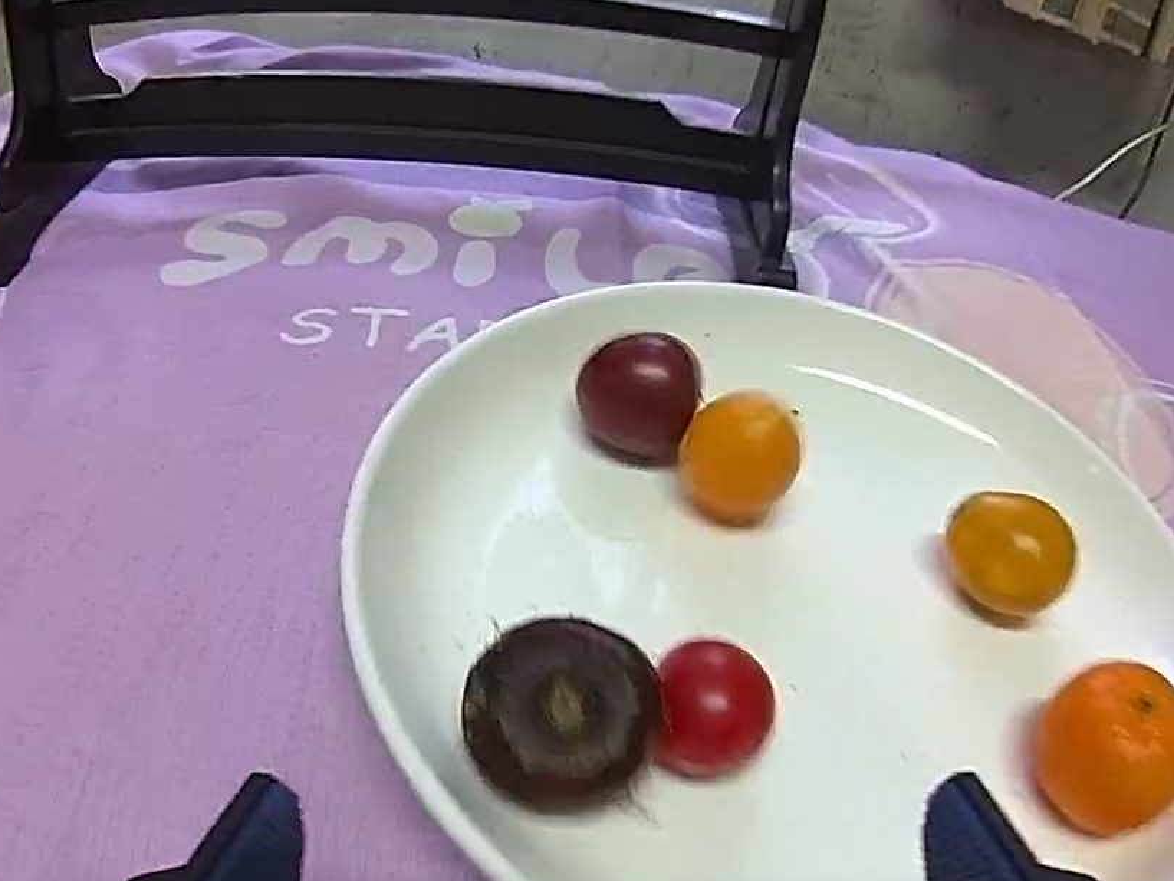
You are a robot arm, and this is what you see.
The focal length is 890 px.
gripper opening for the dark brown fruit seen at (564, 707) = 1.6 in
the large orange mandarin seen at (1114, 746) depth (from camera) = 7.4 in
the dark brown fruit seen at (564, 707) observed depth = 7.3 in
